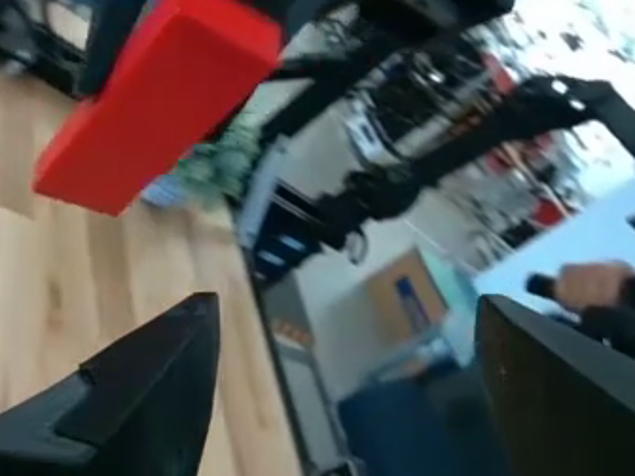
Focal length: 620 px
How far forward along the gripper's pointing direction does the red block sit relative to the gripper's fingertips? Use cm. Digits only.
7.9
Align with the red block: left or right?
left
